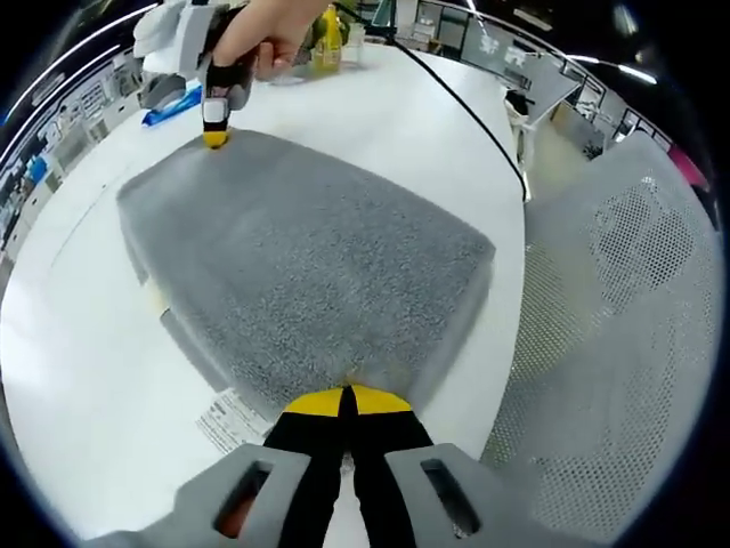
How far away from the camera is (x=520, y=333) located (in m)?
0.146

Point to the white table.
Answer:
(69,354)

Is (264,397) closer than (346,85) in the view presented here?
Yes

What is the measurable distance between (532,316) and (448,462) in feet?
0.492

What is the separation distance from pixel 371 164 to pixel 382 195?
0.074 meters

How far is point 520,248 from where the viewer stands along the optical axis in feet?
0.613

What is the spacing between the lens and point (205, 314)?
0.124 meters

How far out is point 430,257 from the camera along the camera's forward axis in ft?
0.478

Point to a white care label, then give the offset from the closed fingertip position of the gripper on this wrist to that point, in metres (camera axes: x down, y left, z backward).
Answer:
(234, 417), offset (0.028, 0.067, 0.017)

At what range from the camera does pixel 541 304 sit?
0.495 ft

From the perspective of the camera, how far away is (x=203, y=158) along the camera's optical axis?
196mm

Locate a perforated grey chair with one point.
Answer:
[605, 365]

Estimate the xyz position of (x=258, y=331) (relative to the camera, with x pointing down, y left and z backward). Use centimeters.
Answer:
(2.9, 5.4, -12.2)

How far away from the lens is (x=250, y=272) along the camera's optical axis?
0.138 m

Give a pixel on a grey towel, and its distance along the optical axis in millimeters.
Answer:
[302, 274], 138 millimeters

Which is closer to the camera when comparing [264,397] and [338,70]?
[264,397]

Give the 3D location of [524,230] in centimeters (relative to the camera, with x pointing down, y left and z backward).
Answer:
(-4.9, -17.0, -20.1)

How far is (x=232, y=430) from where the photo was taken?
0.103 meters

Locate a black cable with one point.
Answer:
(460, 101)

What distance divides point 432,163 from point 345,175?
0.376ft

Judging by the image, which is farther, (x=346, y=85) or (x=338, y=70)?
(x=338, y=70)
